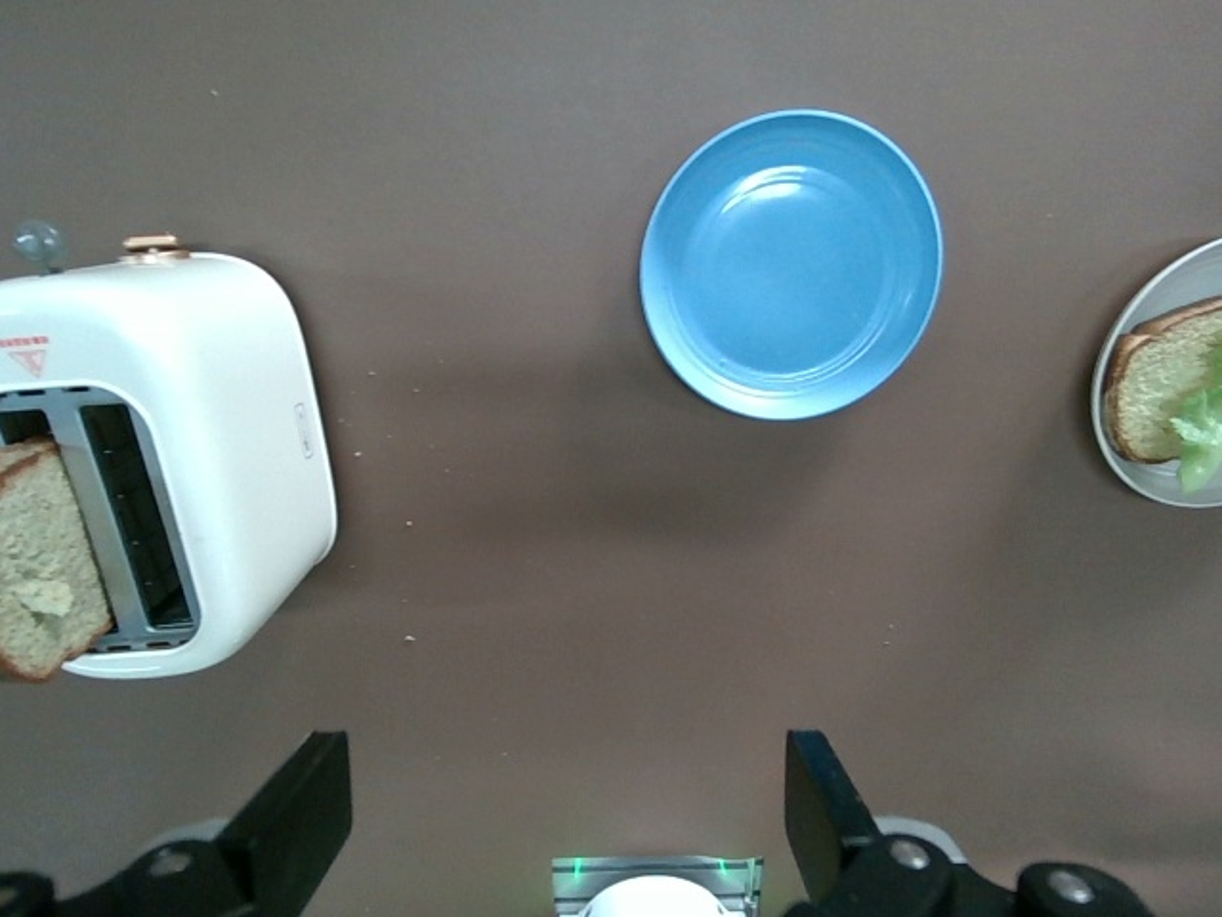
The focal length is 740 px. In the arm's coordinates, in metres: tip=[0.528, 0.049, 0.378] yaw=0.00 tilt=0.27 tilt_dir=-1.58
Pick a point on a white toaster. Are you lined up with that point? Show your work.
White toaster: pixel (159, 362)
Where the gripper would land: (602, 361)
Error right in the picture ≈ -0.214 m
Error up in the picture ≈ 0.041 m
Picture right, in the arm's axes = (cos(yaw), sin(yaw)) = (cos(0.00), sin(0.00)) = (1.000, 0.000)
Picture up, in the arm's axes = (-sin(yaw), cos(yaw)) = (0.000, 1.000)
Move = error right * picture right + error up * picture up = -0.214 * (1.000, 0.000) + 0.041 * (0.000, 1.000) = (-0.214, 0.041) m
Goal = tip + move = (0.528, 0.049) + (-0.214, 0.041) = (0.314, 0.090) m
Length of the move = sqrt((-0.214)^2 + 0.041^2) = 0.218 m
Lined up (within 0.02 m)? 0.218 >= 0.02, so no
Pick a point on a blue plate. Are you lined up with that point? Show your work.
Blue plate: pixel (791, 256)
Where the gripper would land: (602, 361)
Error right in the picture ≈ 0.130 m
Error up in the picture ≈ 0.071 m
Picture right, in the arm's axes = (cos(yaw), sin(yaw)) = (cos(0.00), sin(0.00)) = (1.000, 0.000)
Picture up, in the arm's axes = (-sin(yaw), cos(yaw)) = (0.000, 1.000)
Move = error right * picture right + error up * picture up = 0.130 * (1.000, 0.000) + 0.071 * (0.000, 1.000) = (0.130, 0.071) m
Goal = tip + move = (0.528, 0.049) + (0.130, 0.071) = (0.658, 0.120) m
Length of the move = sqrt(0.130^2 + 0.071^2) = 0.148 m
Lined up (within 0.02 m)? 0.148 >= 0.02, so no
